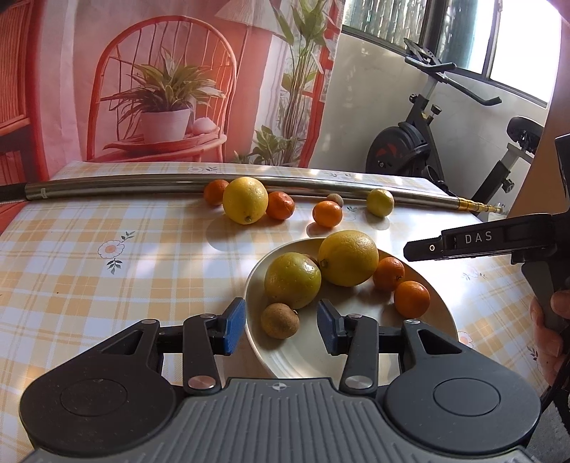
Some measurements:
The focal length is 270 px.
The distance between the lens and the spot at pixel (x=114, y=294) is 20.2 cm.
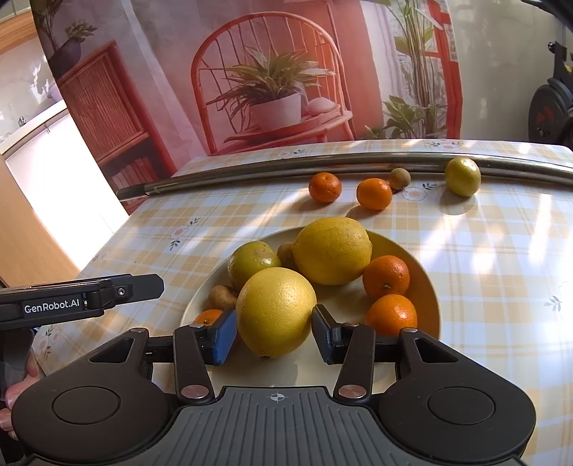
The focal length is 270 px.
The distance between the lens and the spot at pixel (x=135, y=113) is 55.4 cm.
